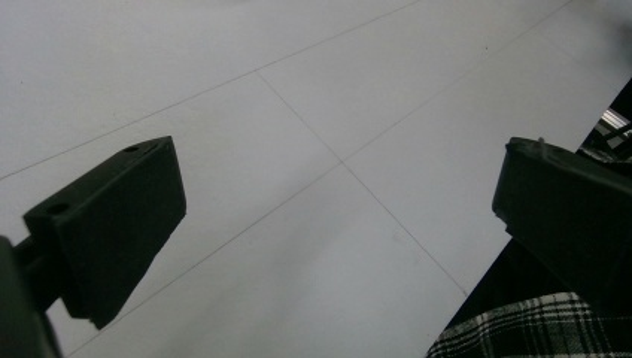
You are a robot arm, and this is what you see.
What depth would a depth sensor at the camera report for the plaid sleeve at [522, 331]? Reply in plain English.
It's roughly 17.6 cm from the lens.

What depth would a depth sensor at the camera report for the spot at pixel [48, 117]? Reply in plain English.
It's roughly 17.9 cm from the lens.

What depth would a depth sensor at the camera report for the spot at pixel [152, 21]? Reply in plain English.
It's roughly 23.2 cm from the lens.

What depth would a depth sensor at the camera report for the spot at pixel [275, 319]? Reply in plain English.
It's roughly 15.6 cm from the lens.

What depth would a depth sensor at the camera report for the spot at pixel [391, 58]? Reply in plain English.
It's roughly 27.2 cm from the lens.

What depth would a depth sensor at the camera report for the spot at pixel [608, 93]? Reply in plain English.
It's roughly 32.1 cm from the lens.

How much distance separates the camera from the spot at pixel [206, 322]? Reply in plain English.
The spot at pixel [206, 322] sits about 14.9 cm away.

